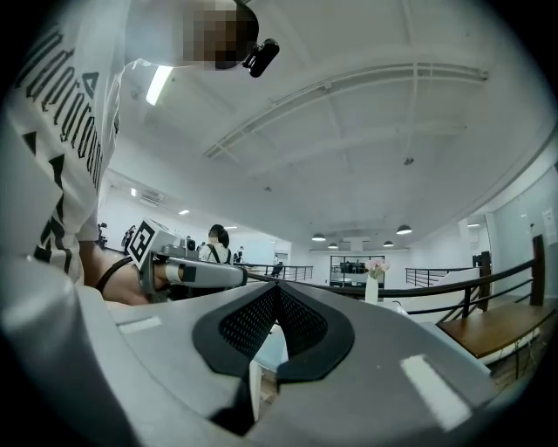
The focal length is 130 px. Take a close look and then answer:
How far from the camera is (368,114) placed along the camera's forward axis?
1664 mm

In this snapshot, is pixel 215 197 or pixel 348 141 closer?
pixel 348 141

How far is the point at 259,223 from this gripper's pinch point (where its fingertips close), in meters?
4.282

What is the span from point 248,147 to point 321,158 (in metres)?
1.722

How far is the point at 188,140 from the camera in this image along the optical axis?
235.9 centimetres

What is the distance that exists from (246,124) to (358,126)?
6.685 ft

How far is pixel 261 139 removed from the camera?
2529 mm

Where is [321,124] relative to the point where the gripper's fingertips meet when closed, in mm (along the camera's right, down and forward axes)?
(779, -1842, 1986)

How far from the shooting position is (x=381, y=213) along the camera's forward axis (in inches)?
191.45

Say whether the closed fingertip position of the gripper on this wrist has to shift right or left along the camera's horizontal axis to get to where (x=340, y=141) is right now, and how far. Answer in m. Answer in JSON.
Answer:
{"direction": "right", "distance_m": 1.229}

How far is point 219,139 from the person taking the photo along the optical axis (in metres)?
2.307

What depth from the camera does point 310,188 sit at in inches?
165.65

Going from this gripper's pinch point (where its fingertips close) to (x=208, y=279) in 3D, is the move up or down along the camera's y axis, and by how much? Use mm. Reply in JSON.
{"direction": "down", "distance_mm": 32}

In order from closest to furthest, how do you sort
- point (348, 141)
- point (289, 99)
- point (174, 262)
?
point (174, 262) < point (289, 99) < point (348, 141)

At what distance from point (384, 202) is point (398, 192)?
0.715 metres

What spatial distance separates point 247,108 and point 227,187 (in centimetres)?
203.7

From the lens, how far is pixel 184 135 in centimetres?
222.7

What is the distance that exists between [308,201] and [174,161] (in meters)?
4.357

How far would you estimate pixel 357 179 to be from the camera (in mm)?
3394

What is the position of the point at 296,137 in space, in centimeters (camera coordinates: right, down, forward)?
(33.3, -171.0, 246.2)

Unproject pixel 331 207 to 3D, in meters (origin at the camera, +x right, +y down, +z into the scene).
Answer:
(2.118, -0.531, 5.179)

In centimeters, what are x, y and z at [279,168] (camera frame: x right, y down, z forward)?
(-1.2, -140.5, 347.6)

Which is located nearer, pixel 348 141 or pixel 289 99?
pixel 289 99

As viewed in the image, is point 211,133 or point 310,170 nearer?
point 211,133

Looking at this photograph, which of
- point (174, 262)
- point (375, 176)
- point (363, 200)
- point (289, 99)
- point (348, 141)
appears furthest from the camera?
point (363, 200)

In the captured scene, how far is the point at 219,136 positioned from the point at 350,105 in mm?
2456

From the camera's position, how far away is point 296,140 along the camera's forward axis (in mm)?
2523
